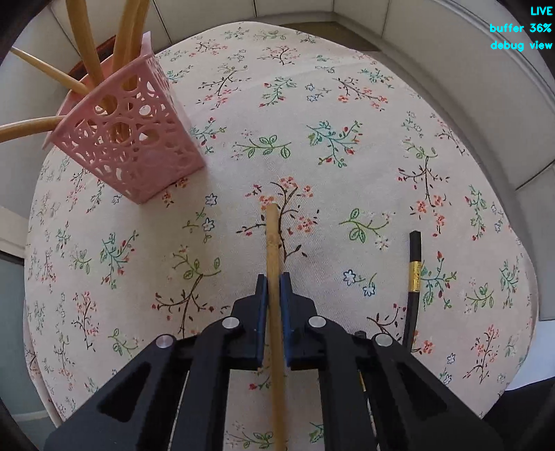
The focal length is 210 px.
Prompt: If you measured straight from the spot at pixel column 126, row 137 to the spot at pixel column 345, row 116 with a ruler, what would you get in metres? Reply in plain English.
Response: I get 0.169 meters.

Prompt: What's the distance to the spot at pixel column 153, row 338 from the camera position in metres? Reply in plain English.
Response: Maybe 0.121 meters.

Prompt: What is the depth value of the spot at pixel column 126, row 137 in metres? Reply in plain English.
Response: Close to 0.096 meters.

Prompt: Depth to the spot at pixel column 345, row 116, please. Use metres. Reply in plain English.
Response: Depth: 0.161 meters.

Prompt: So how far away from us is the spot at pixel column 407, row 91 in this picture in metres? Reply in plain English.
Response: It's roughly 0.170 meters from the lens.

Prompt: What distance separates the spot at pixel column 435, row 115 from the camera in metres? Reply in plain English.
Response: Depth: 0.158 meters.

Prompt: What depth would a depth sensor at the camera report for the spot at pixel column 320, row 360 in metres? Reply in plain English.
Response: Maybe 0.066 meters.

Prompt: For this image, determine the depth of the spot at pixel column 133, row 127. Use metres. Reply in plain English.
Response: 0.091 meters from the camera.

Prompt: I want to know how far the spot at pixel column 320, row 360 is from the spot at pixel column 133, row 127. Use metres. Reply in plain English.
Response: approx 0.145 meters

